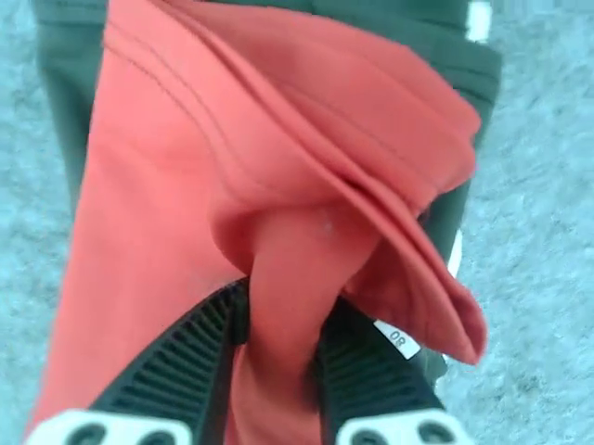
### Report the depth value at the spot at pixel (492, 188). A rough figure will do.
about 0.23 m

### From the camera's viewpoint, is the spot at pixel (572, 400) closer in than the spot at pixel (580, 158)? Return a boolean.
false

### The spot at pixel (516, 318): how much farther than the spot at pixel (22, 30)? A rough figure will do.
about 0.06 m

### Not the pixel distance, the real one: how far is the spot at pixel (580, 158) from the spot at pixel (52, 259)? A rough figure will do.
about 0.29 m

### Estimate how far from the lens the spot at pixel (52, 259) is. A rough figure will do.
about 0.22 m

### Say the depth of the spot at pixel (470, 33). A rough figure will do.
about 0.13 m

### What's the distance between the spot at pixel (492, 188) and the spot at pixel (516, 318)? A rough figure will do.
about 0.08 m

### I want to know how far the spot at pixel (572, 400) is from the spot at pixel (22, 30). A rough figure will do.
about 0.37 m

